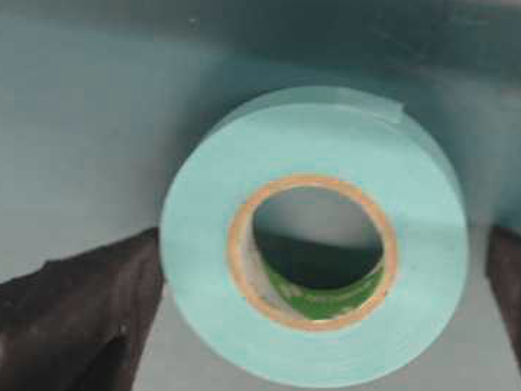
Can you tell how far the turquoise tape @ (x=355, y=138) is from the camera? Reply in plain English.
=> I'd say 15.0 cm.
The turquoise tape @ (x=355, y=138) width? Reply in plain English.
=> Something like 5.2 cm.
